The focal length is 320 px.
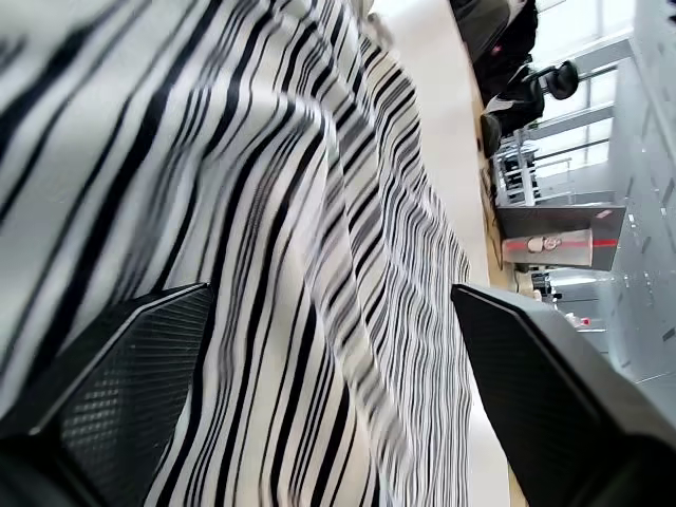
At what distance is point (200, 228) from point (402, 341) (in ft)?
0.49

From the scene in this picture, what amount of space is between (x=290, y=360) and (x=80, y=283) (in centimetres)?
6.7

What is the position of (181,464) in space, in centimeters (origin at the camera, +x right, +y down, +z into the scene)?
(-4.5, 5.5, 9.3)

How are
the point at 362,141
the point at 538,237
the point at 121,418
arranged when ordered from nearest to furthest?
the point at 121,418 → the point at 362,141 → the point at 538,237

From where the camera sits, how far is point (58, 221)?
0.253 ft

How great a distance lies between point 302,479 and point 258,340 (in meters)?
0.05

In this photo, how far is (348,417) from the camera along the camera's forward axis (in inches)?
5.07

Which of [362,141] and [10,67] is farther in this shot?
[362,141]

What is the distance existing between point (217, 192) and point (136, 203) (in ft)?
0.08

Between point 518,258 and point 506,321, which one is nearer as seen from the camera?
point 506,321

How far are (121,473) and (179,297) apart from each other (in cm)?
4.0

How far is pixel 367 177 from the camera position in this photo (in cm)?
18.7

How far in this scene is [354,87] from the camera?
7.17 inches

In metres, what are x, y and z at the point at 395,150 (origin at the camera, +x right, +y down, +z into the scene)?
(0.043, -0.087, 0.227)

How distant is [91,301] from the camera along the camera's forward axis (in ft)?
0.26

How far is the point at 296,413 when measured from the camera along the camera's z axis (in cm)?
11.8

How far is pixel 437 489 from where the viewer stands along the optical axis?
0.23m

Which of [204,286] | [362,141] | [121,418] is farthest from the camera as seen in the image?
[362,141]

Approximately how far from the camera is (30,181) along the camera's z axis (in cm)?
7.3

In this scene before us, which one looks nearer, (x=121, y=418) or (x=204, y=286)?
(x=121, y=418)

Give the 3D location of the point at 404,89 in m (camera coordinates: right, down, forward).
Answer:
(0.052, -0.140, 0.246)

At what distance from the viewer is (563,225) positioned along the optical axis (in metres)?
0.70

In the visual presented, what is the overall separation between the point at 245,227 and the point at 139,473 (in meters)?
0.07
